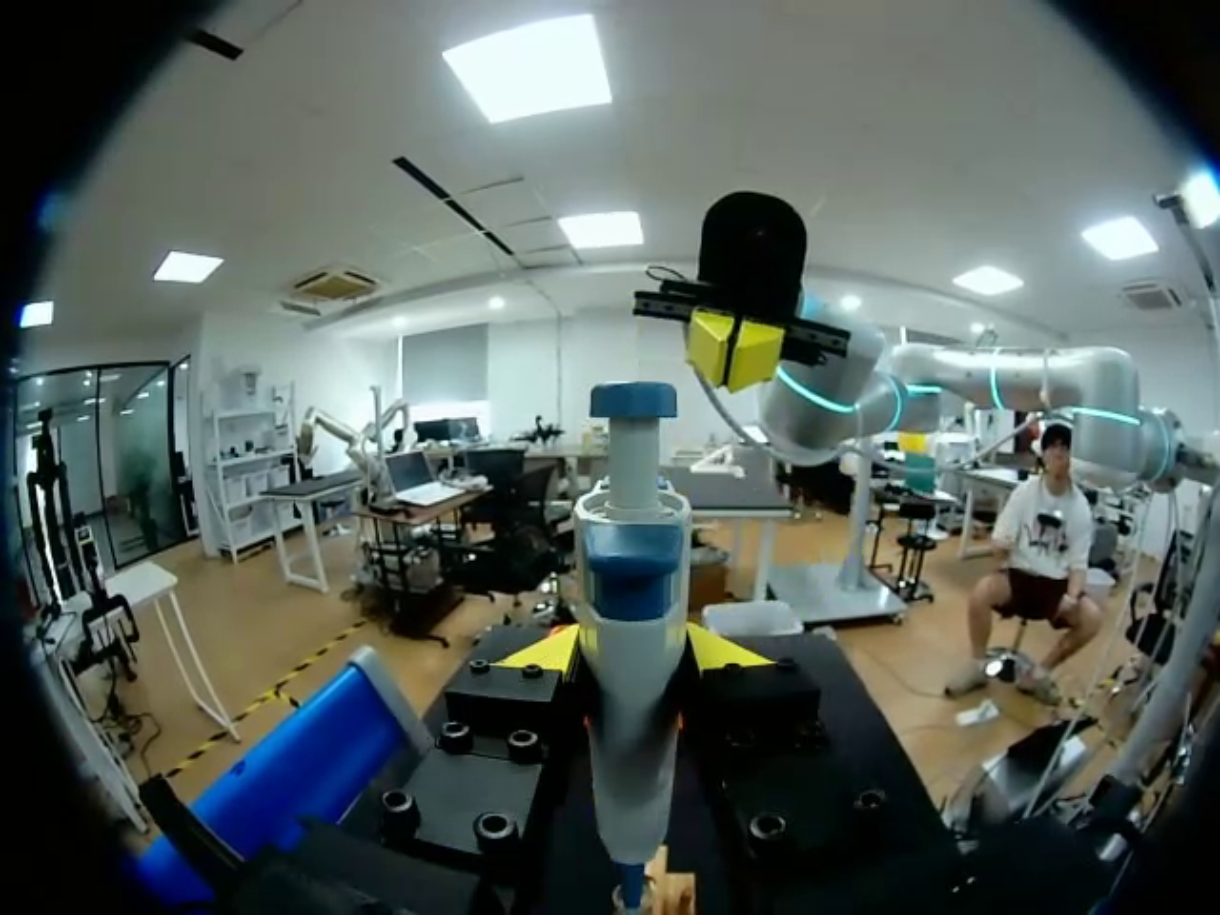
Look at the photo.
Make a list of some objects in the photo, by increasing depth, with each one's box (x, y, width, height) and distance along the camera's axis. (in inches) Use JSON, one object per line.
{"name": "black office chair", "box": [442, 450, 128, 156], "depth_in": 67.6}
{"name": "white plastic box", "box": [702, 600, 101, 37], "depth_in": 67.9}
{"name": "black office chair", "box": [515, 463, 59, 162], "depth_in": 81.1}
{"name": "computer monitor", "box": [387, 452, 46, 40], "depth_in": 81.4}
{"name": "laptop", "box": [387, 452, 76, 55], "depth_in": 82.3}
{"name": "black stool", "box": [894, 499, 42, 103], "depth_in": 88.0}
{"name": "computer monitor", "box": [465, 448, 59, 40], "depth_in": 154.4}
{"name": "computer monitor", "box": [414, 419, 38, 23], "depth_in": 212.5}
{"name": "computer monitor", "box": [450, 417, 30, 25], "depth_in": 215.2}

